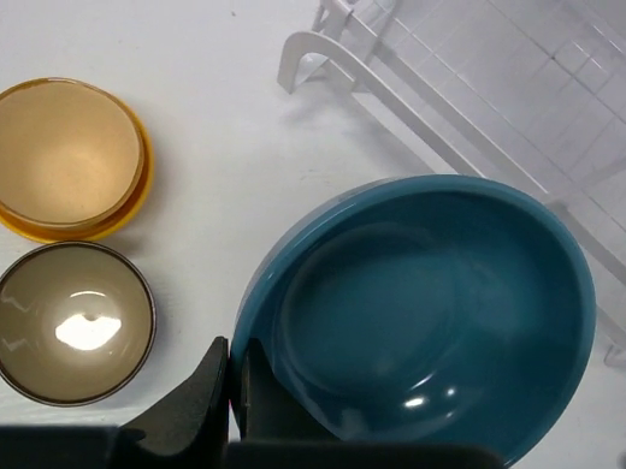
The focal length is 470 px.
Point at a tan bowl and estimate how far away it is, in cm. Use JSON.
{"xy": [71, 309], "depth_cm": 36.6}
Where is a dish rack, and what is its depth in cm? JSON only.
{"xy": [520, 93], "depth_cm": 42.3}
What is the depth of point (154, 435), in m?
0.07
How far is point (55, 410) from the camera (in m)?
0.36
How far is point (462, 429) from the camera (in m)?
0.18
